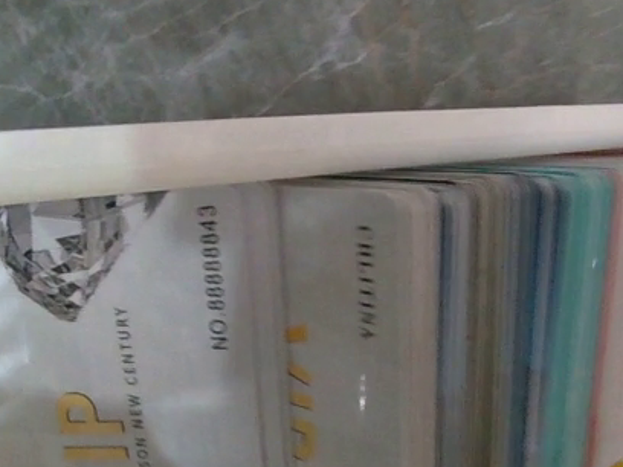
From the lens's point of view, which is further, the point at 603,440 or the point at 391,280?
the point at 603,440

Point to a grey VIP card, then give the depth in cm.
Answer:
(141, 408), 10.2 cm

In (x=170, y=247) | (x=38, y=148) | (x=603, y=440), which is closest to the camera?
(x=38, y=148)

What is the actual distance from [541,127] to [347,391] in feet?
0.190

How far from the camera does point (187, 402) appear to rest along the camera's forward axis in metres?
0.101

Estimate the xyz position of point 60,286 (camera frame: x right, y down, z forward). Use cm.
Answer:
(-4.2, 0.9, 9.8)

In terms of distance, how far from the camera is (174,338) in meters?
0.098

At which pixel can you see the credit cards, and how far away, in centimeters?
[492, 392], 9.7 centimeters

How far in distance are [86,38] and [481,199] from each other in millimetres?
74

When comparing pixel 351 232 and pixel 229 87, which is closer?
pixel 351 232

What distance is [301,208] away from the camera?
0.291 feet

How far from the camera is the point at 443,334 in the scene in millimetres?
89

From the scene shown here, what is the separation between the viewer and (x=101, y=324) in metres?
0.099

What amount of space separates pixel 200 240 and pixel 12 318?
0.037m

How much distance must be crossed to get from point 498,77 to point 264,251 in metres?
0.093

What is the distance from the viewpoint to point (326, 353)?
9.2 centimetres

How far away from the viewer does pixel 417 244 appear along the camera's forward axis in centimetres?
8.3

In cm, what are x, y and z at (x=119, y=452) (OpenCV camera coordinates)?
(-3.5, 4.0, 10.5)

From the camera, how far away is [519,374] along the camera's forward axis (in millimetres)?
100
